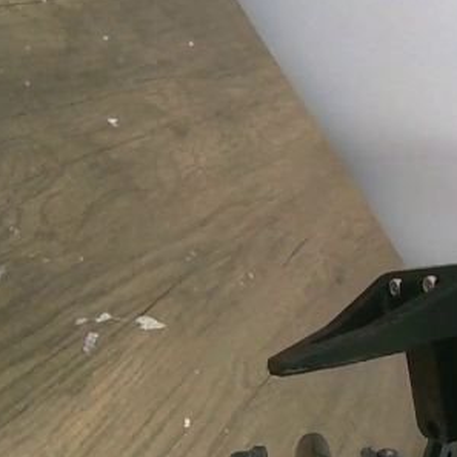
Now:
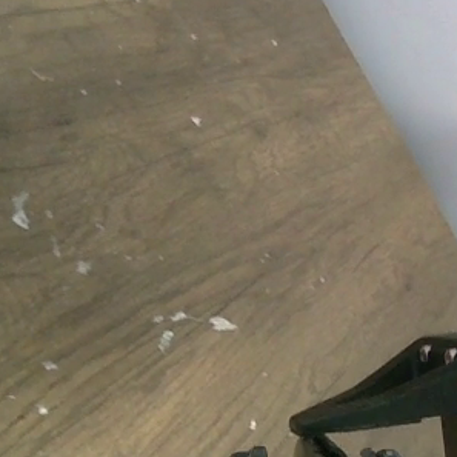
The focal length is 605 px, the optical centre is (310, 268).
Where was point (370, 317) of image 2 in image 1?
[302, 311]
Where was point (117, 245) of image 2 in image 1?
[34, 247]
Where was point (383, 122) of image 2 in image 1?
[306, 120]
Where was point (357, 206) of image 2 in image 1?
[284, 203]
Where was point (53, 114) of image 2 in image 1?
out of view
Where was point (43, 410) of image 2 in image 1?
out of view
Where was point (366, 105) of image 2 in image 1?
[288, 104]
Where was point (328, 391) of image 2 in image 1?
[263, 385]
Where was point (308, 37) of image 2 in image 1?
[225, 38]
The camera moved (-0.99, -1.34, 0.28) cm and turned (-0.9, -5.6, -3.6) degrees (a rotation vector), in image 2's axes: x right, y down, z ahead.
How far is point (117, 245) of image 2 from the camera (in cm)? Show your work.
Match in image 1: (34, 247)
Lens distortion: small
Without the rotation = (34, 247) rotated by (0.9, 5.6, 3.6) degrees = (104, 224)
Parallax in y = 224 - 245 = -21 px
Pixels from centre = 224 - 268 = -44 px
Depth = (focal length * move down - pixels from centre * move ahead) / parallax = (605 * (-1.34) - (-44) * 0.28) / (-21) = (-810.7 - (-12.32)) / (-21) = -798.38 / (-21) = 38.0 cm
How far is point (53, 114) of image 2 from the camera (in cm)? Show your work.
Match in image 1: out of view, so can't triangulate
Depth by eye ~ 37.5 cm
